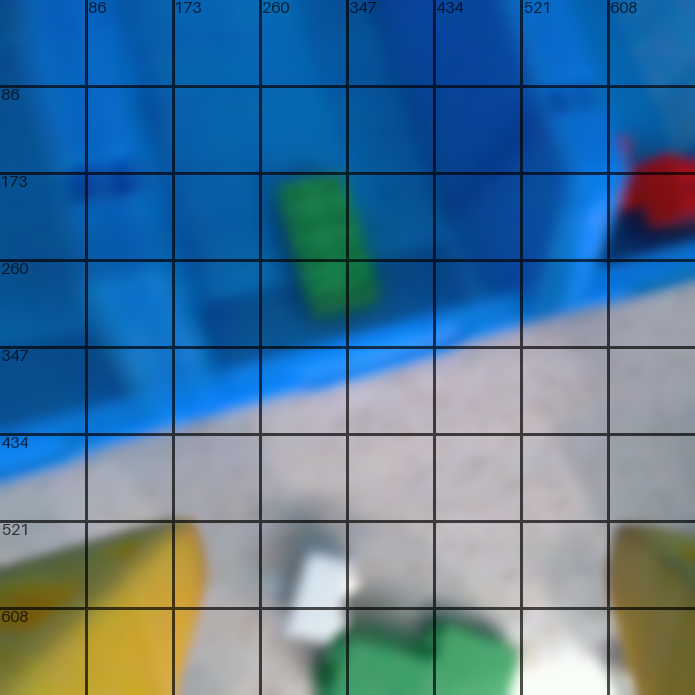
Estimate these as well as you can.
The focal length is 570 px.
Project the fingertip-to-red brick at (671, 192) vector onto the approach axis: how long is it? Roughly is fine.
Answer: Approx. 8 in.
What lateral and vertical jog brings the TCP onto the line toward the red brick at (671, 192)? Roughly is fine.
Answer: Right by 5 in, up by 1 in.
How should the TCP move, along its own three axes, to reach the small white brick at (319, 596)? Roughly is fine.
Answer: Left by 1 in, down by 5 in, forward by 3 in.
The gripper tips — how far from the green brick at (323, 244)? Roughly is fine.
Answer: Approx. 7 in.
